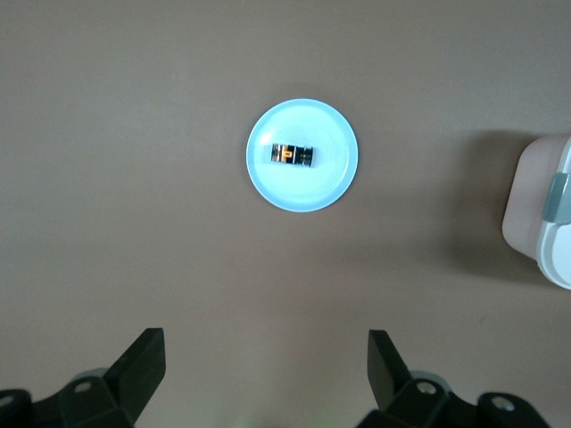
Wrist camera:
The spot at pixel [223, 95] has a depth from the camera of 57.9 centimeters.
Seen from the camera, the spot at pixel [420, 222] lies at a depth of 60.5 centimeters.
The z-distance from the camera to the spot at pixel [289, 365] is 66.1 centimeters.
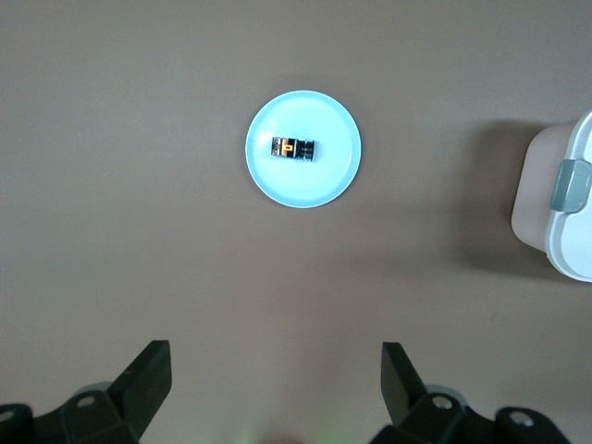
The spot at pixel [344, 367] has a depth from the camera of 65.9 centimeters.
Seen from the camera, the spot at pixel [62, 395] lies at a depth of 68.3 centimeters.
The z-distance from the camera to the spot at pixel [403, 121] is 58.0 centimeters.
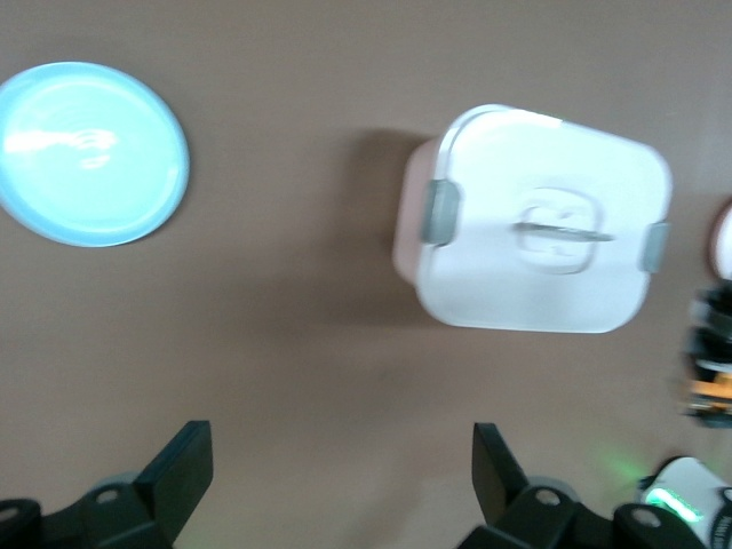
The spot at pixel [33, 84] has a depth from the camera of 43.5 centimeters.
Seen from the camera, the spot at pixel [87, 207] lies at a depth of 47.5 centimeters.
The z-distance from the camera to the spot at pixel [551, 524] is 9.4 centimeters.
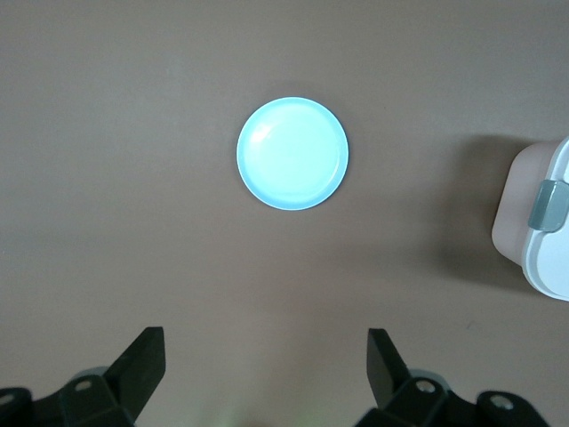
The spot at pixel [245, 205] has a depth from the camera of 61.0 centimeters.
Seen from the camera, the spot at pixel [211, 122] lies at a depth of 58.8 centimeters.
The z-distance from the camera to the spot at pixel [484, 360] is 63.7 centimeters.
